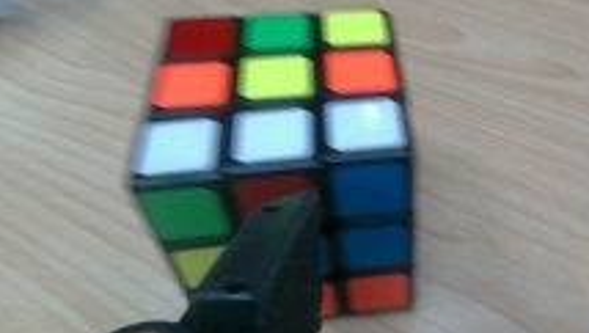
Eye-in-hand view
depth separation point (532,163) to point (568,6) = 6.2 cm
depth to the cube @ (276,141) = 11.7 cm
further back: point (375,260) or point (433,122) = point (433,122)
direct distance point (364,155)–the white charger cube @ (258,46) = not in view
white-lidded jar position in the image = not visible
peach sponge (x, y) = no peach sponge visible
